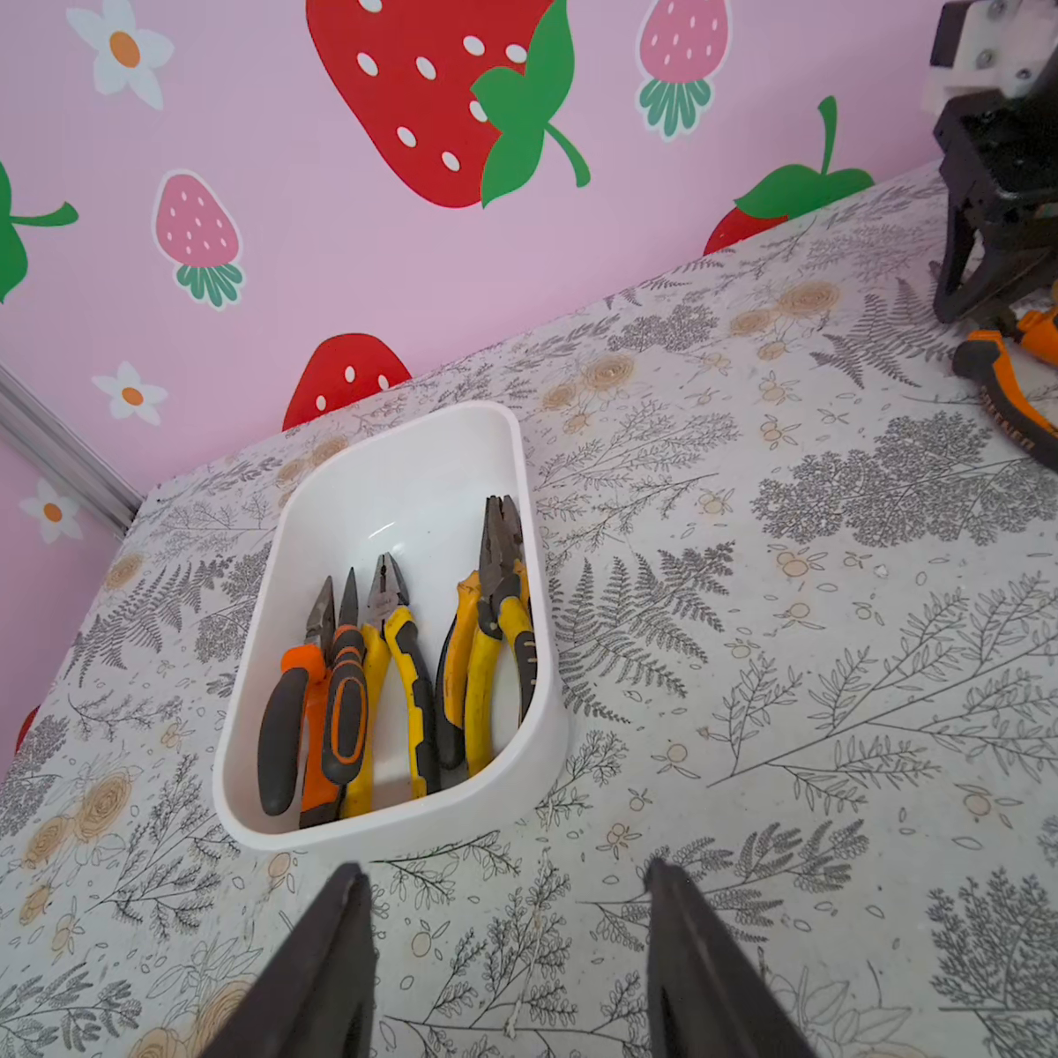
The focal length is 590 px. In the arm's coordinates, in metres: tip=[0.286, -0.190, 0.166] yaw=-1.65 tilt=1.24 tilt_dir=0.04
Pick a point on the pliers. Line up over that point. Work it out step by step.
Pliers: pixel (301, 689)
Going straight down, the gripper lands at: (681, 1019)
Gap right in the picture ~ -0.149 m
Gap up in the picture ~ 0.119 m
Picture right, in the arm's axes = (cos(yaw), sin(yaw)) = (cos(-1.65), sin(-1.65)) = (-0.079, -0.997)
Picture up, in the arm's axes = (-sin(yaw), cos(yaw)) = (0.997, -0.079)
Move = gap right * picture right + gap up * picture up = -0.149 * (-0.079, -0.997) + 0.119 * (0.997, -0.079) = (0.130, 0.139) m
New position = tip + move = (0.286, -0.190) + (0.130, 0.139) = (0.416, -0.051) m
Length of the move = sqrt(0.130**2 + 0.139**2) = 0.190 m
Lined up already (within 0.02 m)? 0.190 >= 0.02, so no
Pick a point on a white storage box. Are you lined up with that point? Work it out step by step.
White storage box: pixel (400, 494)
Going straight down, the gripper lands at: (681, 1019)
Gap right in the picture ~ -0.137 m
Gap up in the picture ~ 0.273 m
Picture right, in the arm's axes = (cos(yaw), sin(yaw)) = (cos(-1.65), sin(-1.65)) = (-0.079, -0.997)
Picture up, in the arm's axes = (-sin(yaw), cos(yaw)) = (0.997, -0.079)
Move = gap right * picture right + gap up * picture up = -0.137 * (-0.079, -0.997) + 0.273 * (0.997, -0.079) = (0.283, 0.115) m
New position = tip + move = (0.286, -0.190) + (0.283, 0.115) = (0.569, -0.075) m
Length of the move = sqrt(0.283**2 + 0.115**2) = 0.305 m
Lined up (within 0.02 m)? 0.305 >= 0.02, so no
